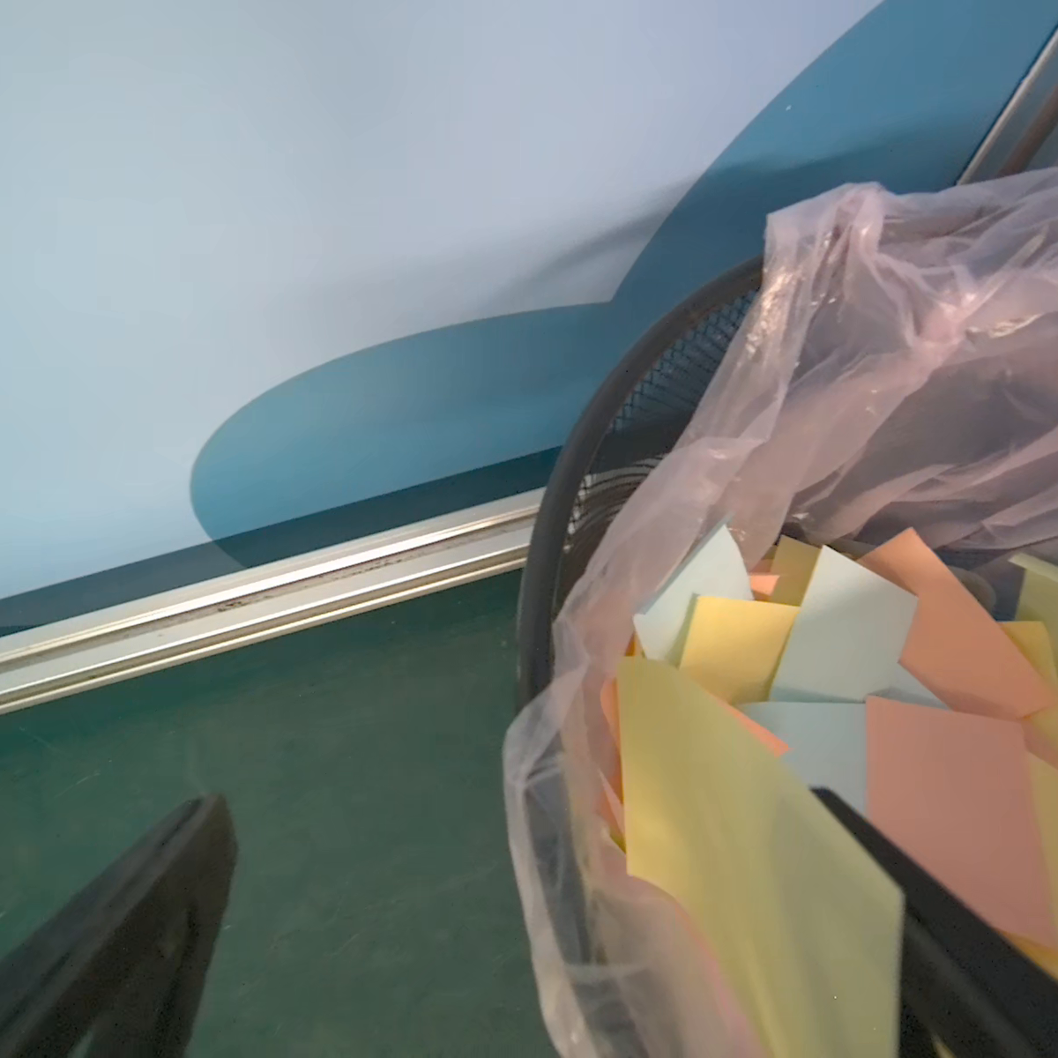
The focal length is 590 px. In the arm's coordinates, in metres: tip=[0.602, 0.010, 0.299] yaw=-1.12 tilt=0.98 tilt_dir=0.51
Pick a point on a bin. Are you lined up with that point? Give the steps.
Bin: at (560, 515)
Spot straight below the gripper: (524, 853)
Offset right in the picture ≈ 0.009 m
Offset up in the picture ≈ 0.065 m
Picture right, in the arm's axes = (cos(yaw), sin(yaw)) = (cos(-1.12), sin(-1.12)) = (0.436, -0.900)
Picture up, in the arm's axes = (-sin(yaw), cos(yaw)) = (0.900, 0.436)
Move = offset right × picture right + offset up × picture up = 0.009 × (0.436, -0.900) + 0.065 × (0.900, 0.436) = (0.062, 0.020) m
Goal = tip + move = (0.602, 0.010) + (0.062, 0.020) = (0.664, 0.030) m
Length of the move = √(0.062² + 0.020²) = 0.065 m
Lined up (within 0.02 m)? 0.065 ≥ 0.02, so no
